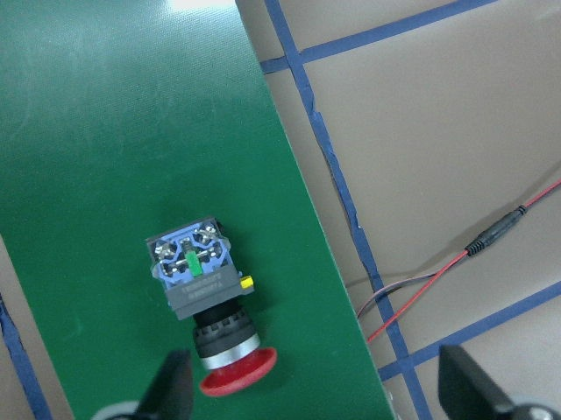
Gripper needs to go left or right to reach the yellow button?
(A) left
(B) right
A
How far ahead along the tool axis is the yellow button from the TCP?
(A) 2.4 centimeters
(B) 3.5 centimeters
B
